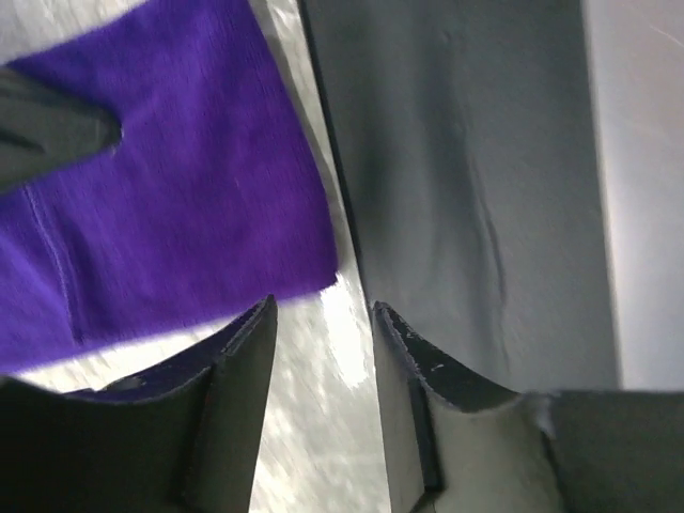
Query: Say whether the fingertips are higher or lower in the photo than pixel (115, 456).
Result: Higher.
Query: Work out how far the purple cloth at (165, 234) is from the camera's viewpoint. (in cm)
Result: 21.8 centimeters.
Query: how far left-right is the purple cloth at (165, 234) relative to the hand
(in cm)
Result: Left by 8.7 centimeters.
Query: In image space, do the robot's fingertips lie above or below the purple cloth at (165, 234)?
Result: Below.
